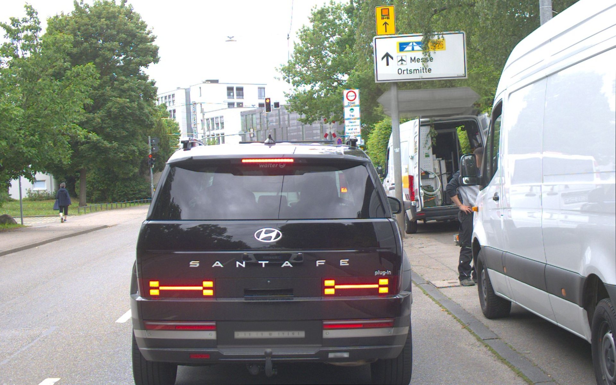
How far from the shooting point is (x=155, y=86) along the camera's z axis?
61791 millimetres

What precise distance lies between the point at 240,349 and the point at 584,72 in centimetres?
285

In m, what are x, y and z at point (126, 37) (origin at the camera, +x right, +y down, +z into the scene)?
(-9.81, -8.22, 60.12)

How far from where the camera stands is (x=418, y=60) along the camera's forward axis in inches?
945

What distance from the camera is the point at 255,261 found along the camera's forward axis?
21.4 ft

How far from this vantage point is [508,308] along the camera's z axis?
34.5ft

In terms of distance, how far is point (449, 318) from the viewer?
11557 millimetres

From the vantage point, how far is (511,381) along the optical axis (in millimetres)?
8042

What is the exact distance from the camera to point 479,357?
912 centimetres

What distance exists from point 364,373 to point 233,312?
93 cm

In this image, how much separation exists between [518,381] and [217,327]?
2614 mm

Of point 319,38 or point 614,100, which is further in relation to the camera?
point 319,38

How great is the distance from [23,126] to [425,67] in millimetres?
14819

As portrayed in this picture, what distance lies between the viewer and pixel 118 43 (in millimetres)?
59547

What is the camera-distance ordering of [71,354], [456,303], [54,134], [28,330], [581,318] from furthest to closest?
[54,134], [456,303], [28,330], [71,354], [581,318]

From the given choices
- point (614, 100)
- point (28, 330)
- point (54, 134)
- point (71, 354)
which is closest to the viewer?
point (614, 100)

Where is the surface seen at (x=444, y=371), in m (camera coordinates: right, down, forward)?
(1.06, 1.39, 8.40)

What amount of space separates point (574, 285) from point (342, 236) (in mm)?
1791

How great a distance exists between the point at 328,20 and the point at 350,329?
5782 cm

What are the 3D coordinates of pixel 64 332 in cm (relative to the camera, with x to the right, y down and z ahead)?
(-232, 137, 1057)

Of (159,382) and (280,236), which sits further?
(159,382)

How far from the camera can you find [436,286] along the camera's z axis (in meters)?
14.6

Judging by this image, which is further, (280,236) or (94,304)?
(94,304)
